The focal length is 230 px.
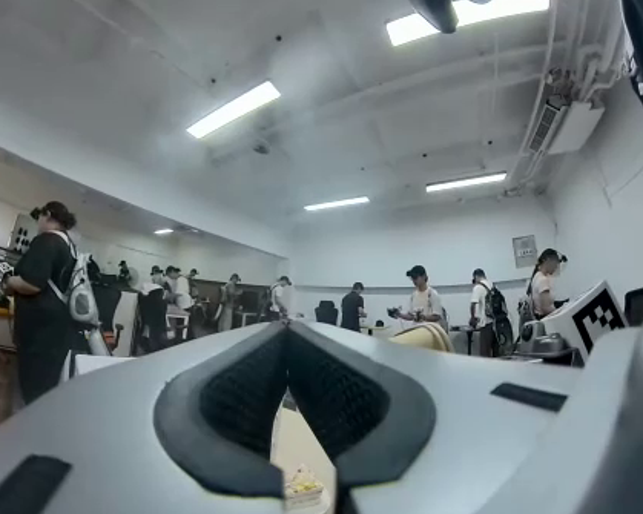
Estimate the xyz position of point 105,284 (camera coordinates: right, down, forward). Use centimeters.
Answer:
(-252.8, 46.0, 210.5)

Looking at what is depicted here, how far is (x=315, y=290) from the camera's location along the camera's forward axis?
219.88 inches

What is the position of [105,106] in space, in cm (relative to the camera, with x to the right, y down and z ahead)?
(-288.8, -191.0, 186.1)

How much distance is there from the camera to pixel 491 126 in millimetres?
2737

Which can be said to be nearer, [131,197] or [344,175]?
[131,197]

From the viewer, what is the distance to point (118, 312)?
7.276ft

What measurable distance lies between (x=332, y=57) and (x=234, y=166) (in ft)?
8.809

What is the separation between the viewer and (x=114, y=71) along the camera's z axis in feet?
5.433

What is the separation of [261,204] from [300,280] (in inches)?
79.59

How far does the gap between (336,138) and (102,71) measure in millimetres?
3584

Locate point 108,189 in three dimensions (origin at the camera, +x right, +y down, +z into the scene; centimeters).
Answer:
(-272.7, -75.6, 214.7)

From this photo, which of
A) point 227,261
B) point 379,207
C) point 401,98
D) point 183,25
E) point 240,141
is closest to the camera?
point 183,25

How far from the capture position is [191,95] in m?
2.319

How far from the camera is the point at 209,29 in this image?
150.9cm

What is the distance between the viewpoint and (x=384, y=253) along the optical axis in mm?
4947

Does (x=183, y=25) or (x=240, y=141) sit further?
(x=240, y=141)

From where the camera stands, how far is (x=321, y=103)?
2609 millimetres

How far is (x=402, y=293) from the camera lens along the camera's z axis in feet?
15.688

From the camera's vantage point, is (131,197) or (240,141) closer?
(131,197)

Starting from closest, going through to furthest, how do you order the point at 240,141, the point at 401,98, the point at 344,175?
the point at 401,98 < the point at 240,141 < the point at 344,175

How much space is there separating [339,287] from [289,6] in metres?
4.986

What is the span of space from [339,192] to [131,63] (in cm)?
428.7

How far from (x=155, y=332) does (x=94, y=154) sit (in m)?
2.406
